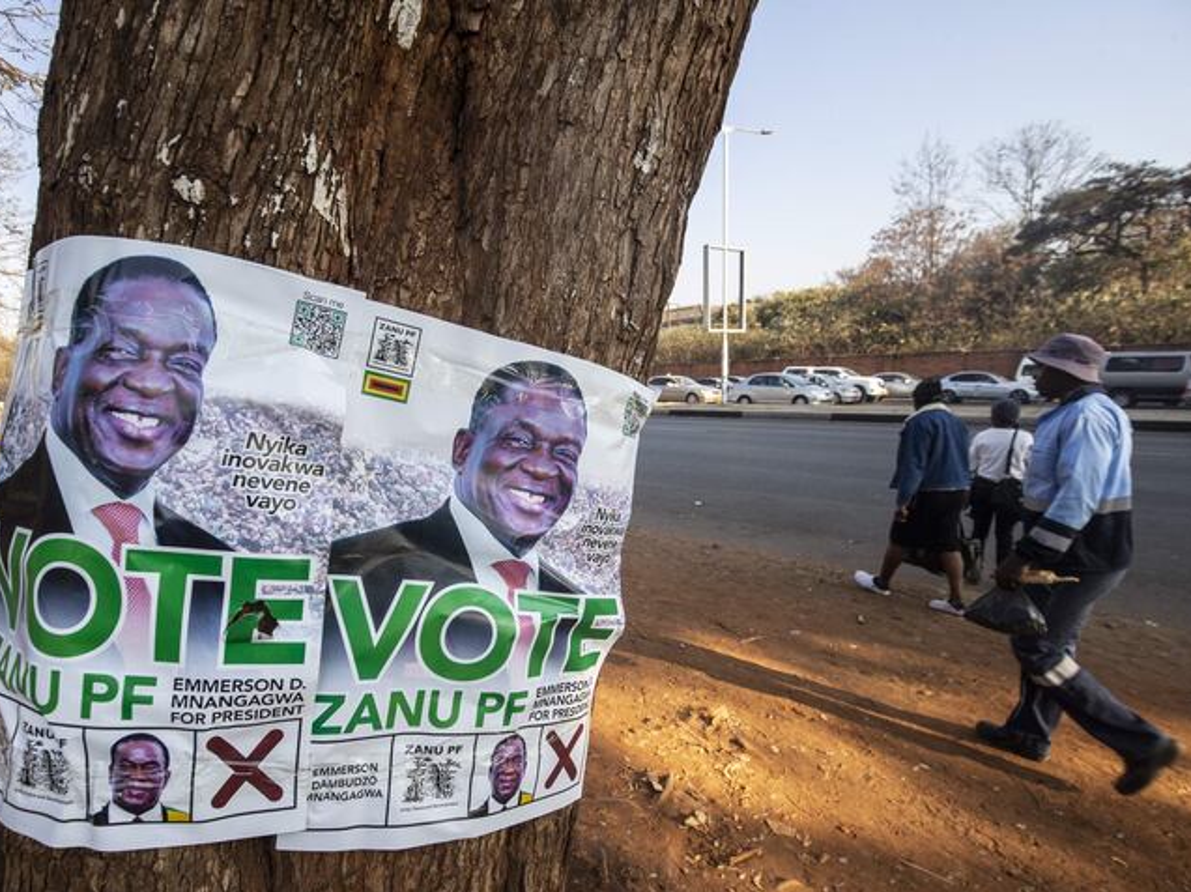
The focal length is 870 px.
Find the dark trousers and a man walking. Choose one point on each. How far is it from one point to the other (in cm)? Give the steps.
Dark trousers: pixel (1070, 677), depth ≈ 318.7 cm
Man walking: pixel (1081, 550), depth ≈ 321.9 cm
Gap in the image plane ≈ 46.7 cm
Depth gap = 321.9 − 318.7 = 3.2 cm
Distance = √(gap in the image plane² + depth gap²) = √(46.7² + 3.2²) = 46.8 cm
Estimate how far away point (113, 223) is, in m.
1.411
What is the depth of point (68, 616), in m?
1.368
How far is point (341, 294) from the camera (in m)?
1.489
